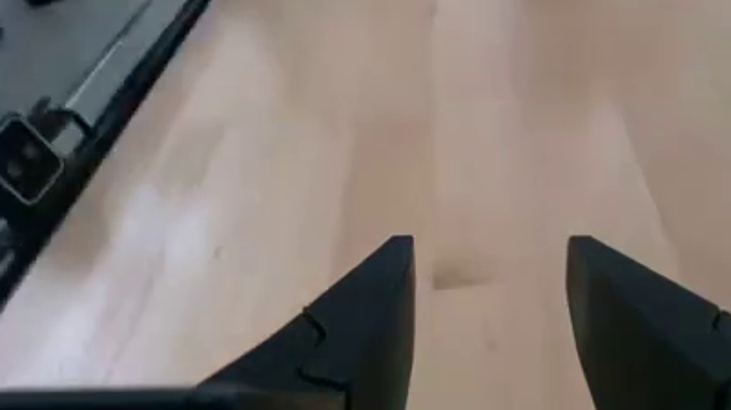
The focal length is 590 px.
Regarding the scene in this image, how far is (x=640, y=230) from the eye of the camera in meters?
0.224

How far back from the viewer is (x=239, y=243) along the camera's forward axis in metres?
0.307

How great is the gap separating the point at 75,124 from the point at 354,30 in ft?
0.678

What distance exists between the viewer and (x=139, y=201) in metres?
0.368

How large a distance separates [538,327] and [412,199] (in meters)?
0.094

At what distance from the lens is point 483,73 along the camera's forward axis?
0.340 m

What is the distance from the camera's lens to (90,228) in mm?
365

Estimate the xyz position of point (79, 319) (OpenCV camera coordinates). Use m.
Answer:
(-0.136, 0.054, 0.308)

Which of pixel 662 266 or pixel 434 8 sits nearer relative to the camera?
pixel 662 266

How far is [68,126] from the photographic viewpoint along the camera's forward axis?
0.427 metres

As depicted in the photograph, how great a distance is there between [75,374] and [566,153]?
0.240m

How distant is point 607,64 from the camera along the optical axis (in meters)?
0.305

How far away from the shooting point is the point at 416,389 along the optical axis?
214 millimetres

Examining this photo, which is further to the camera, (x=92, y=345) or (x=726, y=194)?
(x=92, y=345)

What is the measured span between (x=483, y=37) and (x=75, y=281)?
272 millimetres

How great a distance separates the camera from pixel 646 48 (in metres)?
0.304

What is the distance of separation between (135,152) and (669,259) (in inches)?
13.39

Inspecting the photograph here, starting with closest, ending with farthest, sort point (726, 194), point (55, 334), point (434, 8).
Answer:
point (726, 194), point (55, 334), point (434, 8)

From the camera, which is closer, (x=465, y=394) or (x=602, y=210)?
(x=465, y=394)

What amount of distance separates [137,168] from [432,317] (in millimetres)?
247

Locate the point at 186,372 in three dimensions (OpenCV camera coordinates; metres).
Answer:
(-0.071, 0.068, 0.258)

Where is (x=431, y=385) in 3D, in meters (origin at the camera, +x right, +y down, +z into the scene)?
(0.024, 0.063, 0.212)

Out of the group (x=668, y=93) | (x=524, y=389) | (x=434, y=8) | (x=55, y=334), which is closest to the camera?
(x=524, y=389)
